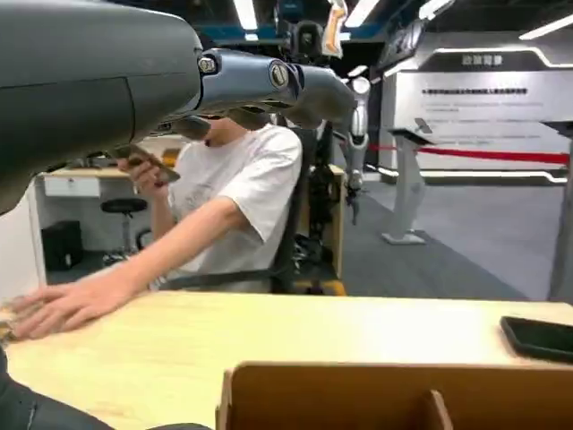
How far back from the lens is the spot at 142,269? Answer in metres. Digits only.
0.536
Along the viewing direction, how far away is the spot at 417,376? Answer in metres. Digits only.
0.172
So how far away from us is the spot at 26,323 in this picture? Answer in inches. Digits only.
17.0
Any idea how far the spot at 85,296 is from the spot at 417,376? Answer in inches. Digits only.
17.5
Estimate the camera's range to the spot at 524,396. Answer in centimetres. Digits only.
17.4
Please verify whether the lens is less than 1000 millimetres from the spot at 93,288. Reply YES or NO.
YES
